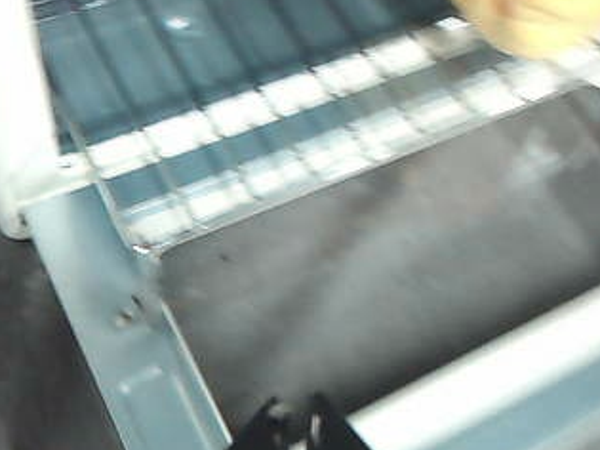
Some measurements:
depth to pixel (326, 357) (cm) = 36
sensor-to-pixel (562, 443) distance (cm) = 31
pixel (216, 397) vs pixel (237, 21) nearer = pixel (216, 397)
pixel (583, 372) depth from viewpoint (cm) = 33
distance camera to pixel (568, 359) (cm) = 33
